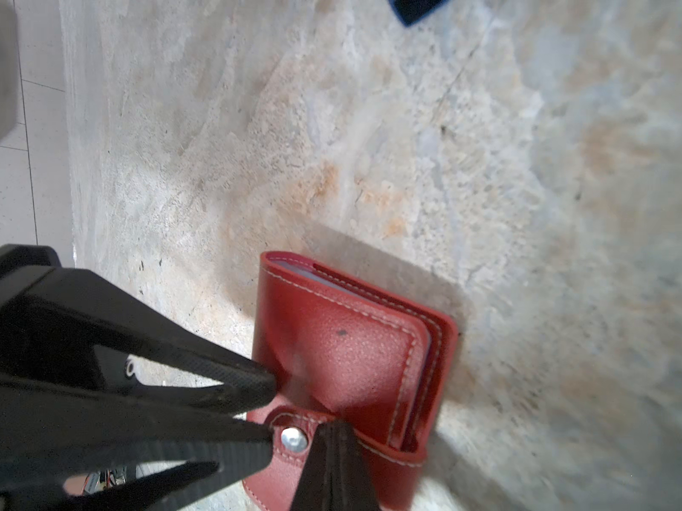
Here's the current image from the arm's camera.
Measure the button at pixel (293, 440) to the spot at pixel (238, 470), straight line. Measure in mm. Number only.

19

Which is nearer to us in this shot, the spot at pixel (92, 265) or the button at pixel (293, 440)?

button at pixel (293, 440)

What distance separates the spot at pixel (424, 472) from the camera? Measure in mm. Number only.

90

